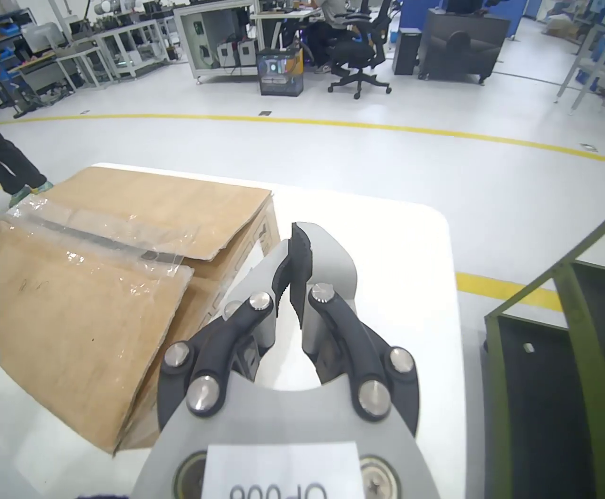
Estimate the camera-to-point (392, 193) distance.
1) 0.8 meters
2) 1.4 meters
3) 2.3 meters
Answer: 2
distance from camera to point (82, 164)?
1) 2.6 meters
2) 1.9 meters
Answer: 2
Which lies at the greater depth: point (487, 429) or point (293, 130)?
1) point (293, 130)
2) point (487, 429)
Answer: 1
